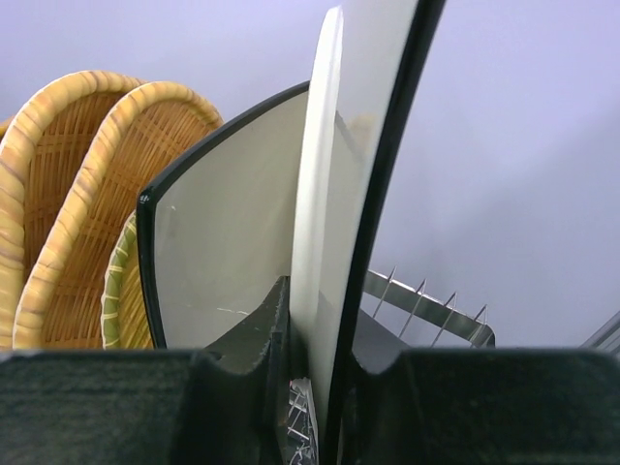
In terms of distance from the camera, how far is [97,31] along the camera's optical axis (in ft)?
1.339

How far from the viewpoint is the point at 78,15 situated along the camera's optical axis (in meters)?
0.402

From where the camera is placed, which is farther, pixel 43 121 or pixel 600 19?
pixel 600 19

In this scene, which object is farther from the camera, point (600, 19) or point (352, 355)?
point (600, 19)

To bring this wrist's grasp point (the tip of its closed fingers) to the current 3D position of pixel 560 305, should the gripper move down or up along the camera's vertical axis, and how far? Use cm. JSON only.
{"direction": "down", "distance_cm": 7.5}

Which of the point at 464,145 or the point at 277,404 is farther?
the point at 464,145

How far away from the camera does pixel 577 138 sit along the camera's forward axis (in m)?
0.389

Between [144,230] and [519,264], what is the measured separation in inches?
19.59

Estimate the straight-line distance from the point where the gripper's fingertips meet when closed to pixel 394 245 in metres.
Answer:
0.370

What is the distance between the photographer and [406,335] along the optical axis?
56.5 cm

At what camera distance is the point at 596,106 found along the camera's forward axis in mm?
370

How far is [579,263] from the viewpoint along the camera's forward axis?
18.49 inches

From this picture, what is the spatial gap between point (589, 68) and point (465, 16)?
12.8 centimetres

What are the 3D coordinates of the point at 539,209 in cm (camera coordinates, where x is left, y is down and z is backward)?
(-26.3, -3.1, -43.9)

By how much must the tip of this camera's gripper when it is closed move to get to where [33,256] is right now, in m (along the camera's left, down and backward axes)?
(0.128, -0.010, -0.025)

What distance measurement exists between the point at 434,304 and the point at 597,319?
1.078 ft

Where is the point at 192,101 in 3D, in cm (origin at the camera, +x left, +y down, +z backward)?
(7.5, -8.4, -23.4)

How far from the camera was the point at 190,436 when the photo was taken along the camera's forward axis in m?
0.035

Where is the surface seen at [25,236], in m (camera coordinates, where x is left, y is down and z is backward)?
(0.130, 0.000, -0.169)

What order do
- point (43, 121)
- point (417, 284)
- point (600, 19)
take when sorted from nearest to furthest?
point (43, 121), point (600, 19), point (417, 284)

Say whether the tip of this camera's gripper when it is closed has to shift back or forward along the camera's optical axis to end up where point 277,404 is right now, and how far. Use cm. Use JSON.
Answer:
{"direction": "back", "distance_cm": 7.4}

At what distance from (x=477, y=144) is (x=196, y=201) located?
1.224 ft

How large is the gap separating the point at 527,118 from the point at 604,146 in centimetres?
8.6

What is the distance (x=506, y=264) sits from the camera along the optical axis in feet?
1.610

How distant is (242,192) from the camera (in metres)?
0.145

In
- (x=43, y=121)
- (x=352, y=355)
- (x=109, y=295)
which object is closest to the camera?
(x=352, y=355)

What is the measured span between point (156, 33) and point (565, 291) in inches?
23.08
